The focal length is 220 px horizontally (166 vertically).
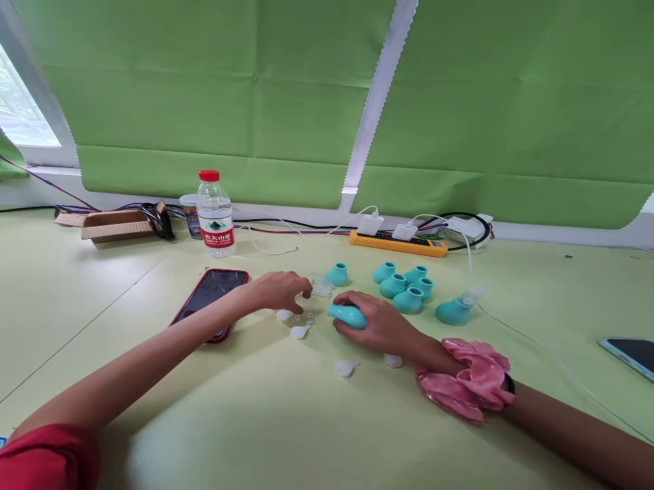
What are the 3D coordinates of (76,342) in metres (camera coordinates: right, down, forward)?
(-0.313, 0.164, 0.215)

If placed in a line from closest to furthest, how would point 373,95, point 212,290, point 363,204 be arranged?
point 212,290 < point 373,95 < point 363,204

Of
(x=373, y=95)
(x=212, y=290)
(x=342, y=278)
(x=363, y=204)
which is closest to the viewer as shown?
(x=212, y=290)

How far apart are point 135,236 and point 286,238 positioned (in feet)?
1.21

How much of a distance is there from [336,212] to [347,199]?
2.11 inches

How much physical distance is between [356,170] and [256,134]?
0.26 m

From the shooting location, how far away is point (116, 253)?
1.281ft

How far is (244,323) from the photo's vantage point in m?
0.30

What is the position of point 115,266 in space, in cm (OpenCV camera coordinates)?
(-41.1, 5.6, 35.2)

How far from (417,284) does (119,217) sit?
0.70 meters

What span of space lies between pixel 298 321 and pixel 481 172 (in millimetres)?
581

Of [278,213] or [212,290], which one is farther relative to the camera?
[278,213]

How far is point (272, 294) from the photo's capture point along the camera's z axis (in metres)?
0.25

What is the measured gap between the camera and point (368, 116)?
49.4 cm

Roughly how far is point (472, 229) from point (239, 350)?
62.3 centimetres

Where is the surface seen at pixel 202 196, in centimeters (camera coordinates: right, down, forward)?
(-21.2, -11.2, 33.9)

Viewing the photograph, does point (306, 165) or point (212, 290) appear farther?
point (306, 165)

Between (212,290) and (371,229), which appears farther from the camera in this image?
(371,229)

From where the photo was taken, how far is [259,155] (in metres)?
0.50

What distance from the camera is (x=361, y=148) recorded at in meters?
0.53

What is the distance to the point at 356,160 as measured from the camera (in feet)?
1.78

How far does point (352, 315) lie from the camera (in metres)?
0.29

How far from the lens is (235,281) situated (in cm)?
35.9
